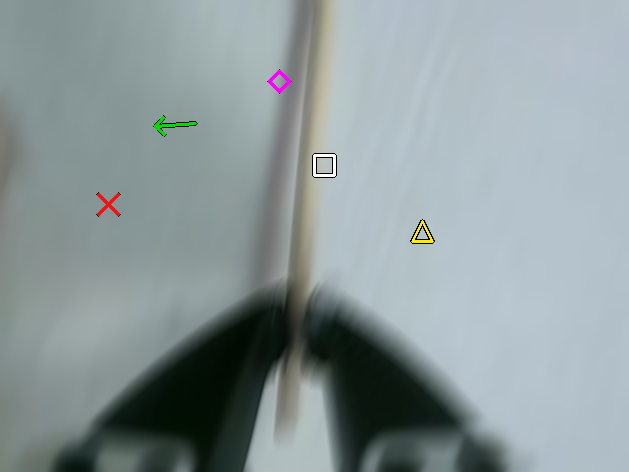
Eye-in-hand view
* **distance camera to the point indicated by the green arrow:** 0.136 meters
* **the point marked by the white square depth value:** 0.145 meters
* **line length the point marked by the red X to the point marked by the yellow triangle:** 0.093 meters
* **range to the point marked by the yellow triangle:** 0.151 meters
